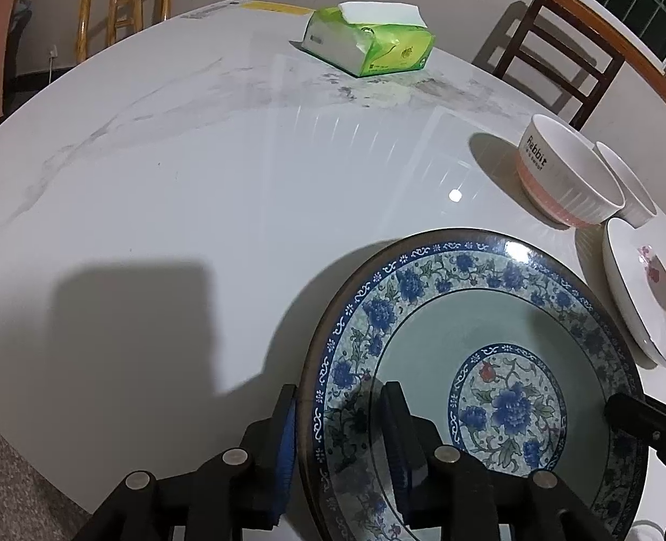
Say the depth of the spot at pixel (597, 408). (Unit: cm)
13.2 cm

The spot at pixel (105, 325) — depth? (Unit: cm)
13.0 cm

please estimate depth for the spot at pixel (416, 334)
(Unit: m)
0.139 m

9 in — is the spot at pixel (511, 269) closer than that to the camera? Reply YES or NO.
YES

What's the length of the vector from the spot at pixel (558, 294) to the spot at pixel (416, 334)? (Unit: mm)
100 mm

